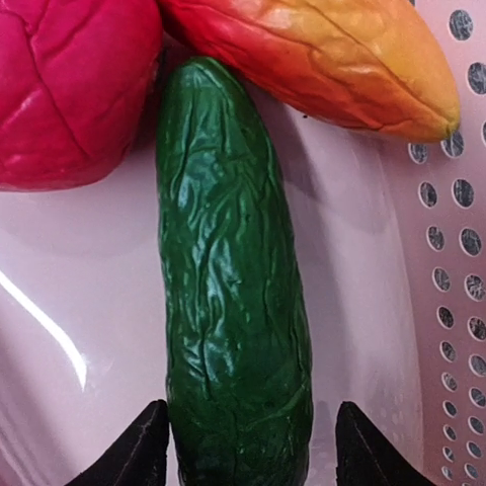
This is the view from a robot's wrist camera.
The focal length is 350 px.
**Determine how far the end effector tips are from the dark green cucumber at (239, 400).
(A) 25mm
(B) 40mm**
(A) 25mm

